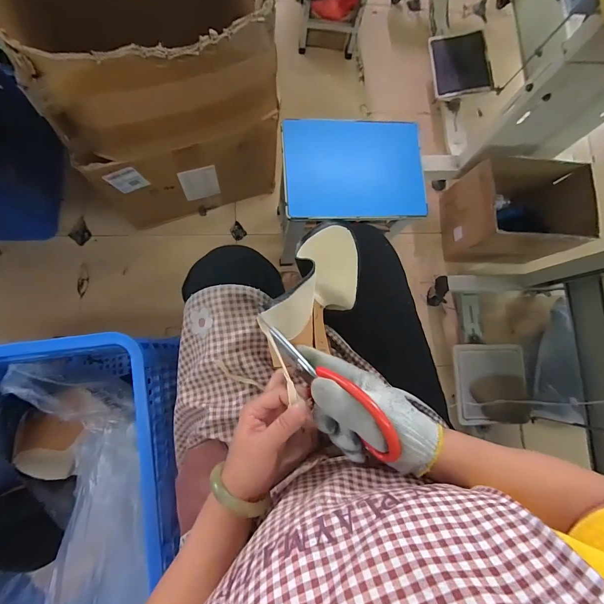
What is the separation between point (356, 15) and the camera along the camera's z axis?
1106 millimetres

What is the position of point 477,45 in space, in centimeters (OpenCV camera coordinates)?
(65.4, -95.3, 118.0)

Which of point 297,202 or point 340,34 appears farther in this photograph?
point 340,34

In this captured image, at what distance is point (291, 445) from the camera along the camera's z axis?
0.375 m

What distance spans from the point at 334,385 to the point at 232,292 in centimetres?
18.8

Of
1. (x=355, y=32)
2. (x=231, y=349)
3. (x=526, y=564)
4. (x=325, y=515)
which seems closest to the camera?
(x=526, y=564)

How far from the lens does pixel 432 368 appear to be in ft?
1.626

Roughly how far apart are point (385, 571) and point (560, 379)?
1148 millimetres

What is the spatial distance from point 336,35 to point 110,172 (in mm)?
995

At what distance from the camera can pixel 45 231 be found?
3.312ft

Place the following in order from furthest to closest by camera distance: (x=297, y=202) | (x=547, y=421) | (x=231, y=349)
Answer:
(x=547, y=421), (x=297, y=202), (x=231, y=349)

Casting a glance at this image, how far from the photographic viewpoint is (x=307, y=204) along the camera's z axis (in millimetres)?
713

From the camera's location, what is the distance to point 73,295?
39.98 inches

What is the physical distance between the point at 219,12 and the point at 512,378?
1361 millimetres

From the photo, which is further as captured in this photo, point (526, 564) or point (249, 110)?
point (249, 110)

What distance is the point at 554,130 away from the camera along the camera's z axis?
0.894 m

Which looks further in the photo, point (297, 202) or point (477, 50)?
point (477, 50)

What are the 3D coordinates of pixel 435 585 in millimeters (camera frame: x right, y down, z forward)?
(75, 158, 175)

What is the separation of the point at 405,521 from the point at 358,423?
79 mm

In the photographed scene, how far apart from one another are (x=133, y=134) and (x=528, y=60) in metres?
1.246

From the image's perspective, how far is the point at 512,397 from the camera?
99.6cm

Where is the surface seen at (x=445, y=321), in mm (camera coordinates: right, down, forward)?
(530, 73, 1162)

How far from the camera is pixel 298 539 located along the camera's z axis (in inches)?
8.76
